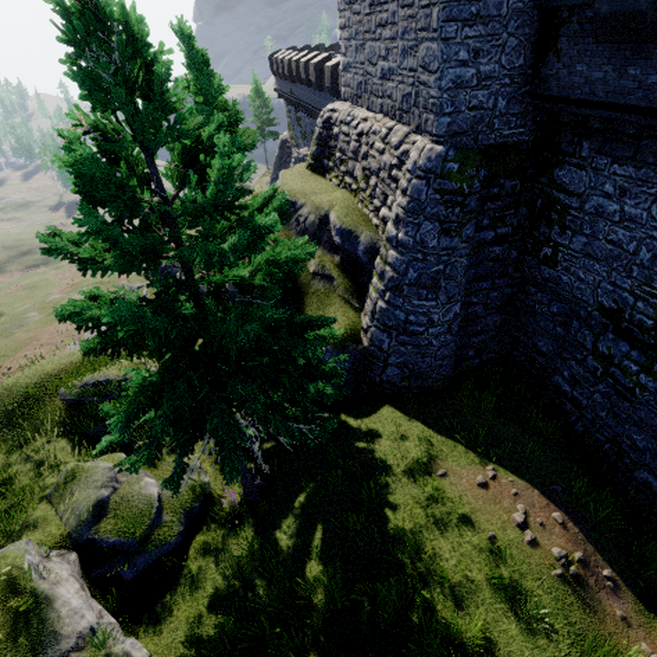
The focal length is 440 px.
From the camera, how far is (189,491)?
42.7 ft

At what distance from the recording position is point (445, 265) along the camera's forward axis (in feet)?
44.5

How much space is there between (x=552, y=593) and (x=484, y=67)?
13047 millimetres

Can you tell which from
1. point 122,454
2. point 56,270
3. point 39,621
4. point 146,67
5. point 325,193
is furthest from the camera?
point 56,270

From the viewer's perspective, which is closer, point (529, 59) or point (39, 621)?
point (39, 621)

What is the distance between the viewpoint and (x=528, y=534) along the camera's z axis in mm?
10520

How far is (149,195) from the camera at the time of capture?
7309 mm

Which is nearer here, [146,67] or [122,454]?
[146,67]

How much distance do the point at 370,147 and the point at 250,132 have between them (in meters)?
4.46

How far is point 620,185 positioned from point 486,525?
937cm

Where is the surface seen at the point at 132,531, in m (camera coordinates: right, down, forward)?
(-4.81, 4.94, 11.52)

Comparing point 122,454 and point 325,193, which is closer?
point 122,454

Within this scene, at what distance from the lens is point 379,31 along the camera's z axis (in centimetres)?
1480

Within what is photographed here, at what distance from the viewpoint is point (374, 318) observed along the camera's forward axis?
1506cm

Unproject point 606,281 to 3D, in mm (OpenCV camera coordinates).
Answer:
(8075, -1413, 12606)

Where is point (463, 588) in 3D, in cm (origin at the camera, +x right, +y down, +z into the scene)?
(290, 550, 989)

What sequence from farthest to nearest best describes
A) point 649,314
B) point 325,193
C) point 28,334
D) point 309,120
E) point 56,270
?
point 56,270
point 28,334
point 309,120
point 325,193
point 649,314

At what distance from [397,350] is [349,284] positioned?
3.70 meters

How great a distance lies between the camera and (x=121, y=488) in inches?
489

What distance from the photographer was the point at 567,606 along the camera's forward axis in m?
9.44

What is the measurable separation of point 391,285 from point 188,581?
9722 millimetres

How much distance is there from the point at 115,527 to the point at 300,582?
488 cm

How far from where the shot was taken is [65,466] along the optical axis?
14112 millimetres
